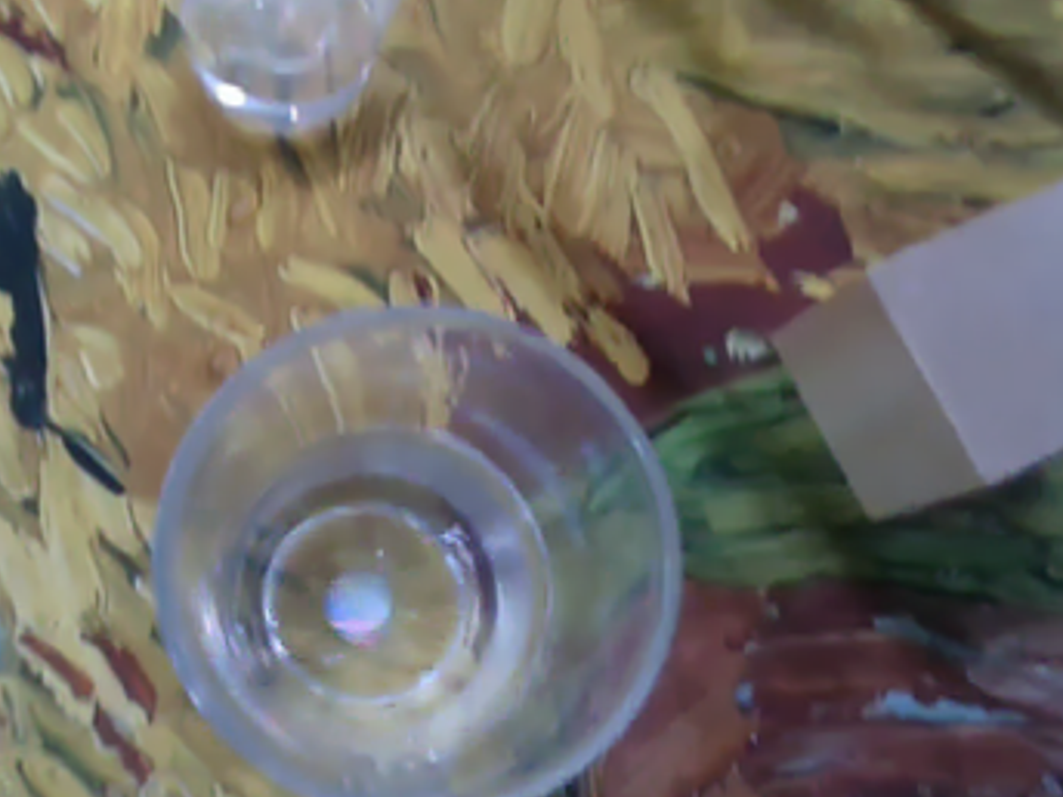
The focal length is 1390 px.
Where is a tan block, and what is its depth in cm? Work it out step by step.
Location: (993, 350)
Endpoints: (922, 244), (1033, 465)
Apparent span = √((1033 - 922)² + (465 - 244)²) = 247 px
Actual span ≈ 5.7 cm
Distance = focal length · actual span / apparent span = 1390 · 5.7 / 247 = 32.1 cm
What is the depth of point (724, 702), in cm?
36.8
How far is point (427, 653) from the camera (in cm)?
34.6
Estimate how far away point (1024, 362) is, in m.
0.325
